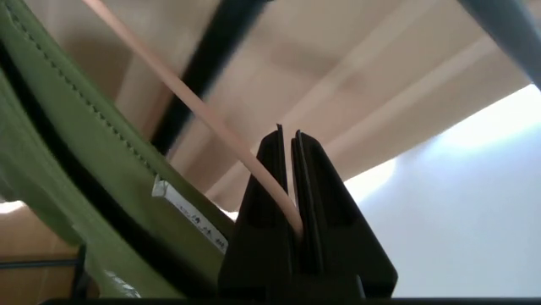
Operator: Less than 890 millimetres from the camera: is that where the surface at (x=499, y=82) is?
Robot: Yes.
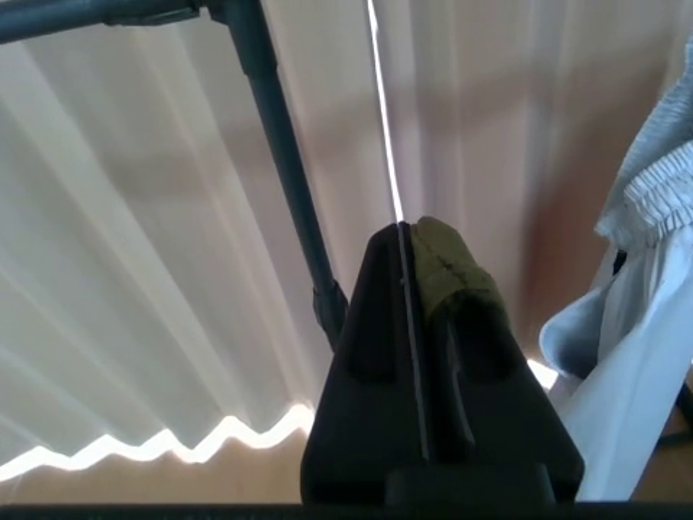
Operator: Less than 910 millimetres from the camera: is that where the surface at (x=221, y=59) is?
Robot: Yes.
